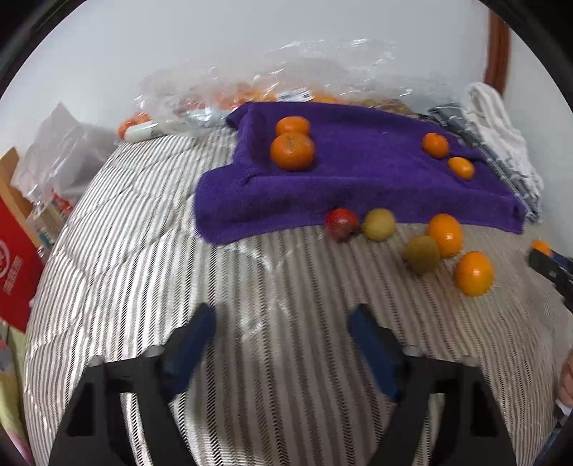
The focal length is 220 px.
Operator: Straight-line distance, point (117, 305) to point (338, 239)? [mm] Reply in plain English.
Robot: Best guess: 161 mm.
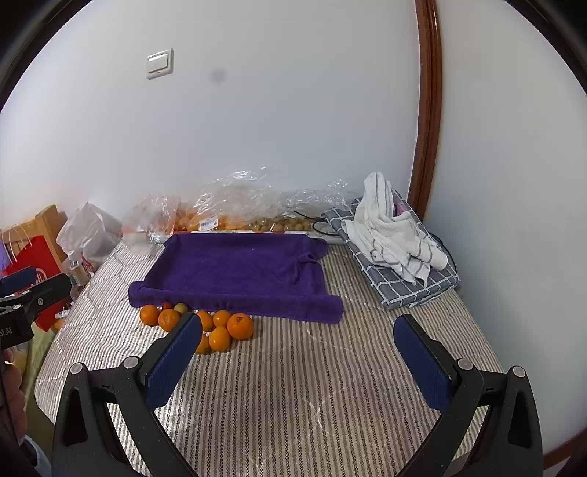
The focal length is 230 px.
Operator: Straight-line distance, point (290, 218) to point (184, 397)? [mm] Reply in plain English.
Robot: Best guess: 483 mm.
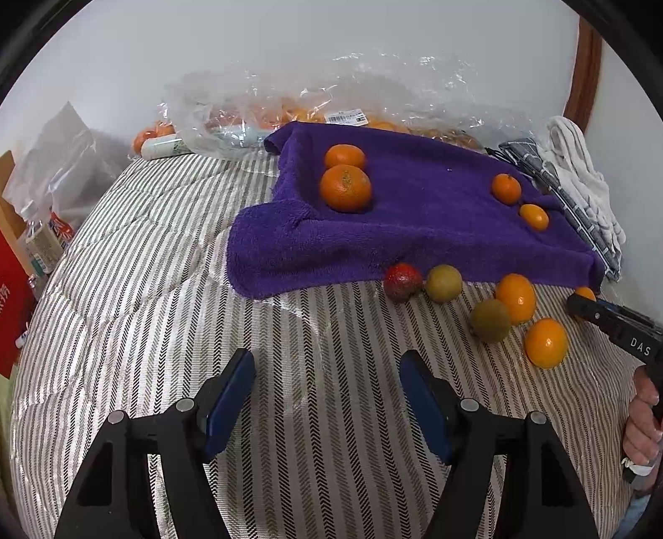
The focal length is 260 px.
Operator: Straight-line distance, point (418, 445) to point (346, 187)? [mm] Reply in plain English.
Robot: Best guess: 168 mm.
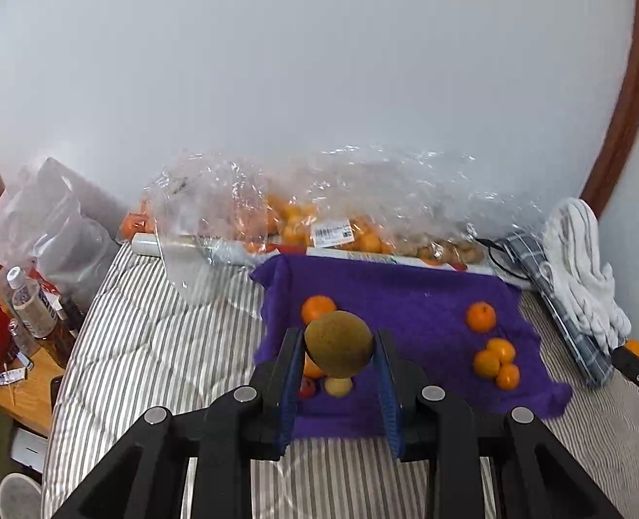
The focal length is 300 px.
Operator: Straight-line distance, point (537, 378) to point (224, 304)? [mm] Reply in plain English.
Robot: Best guess: 396 mm.
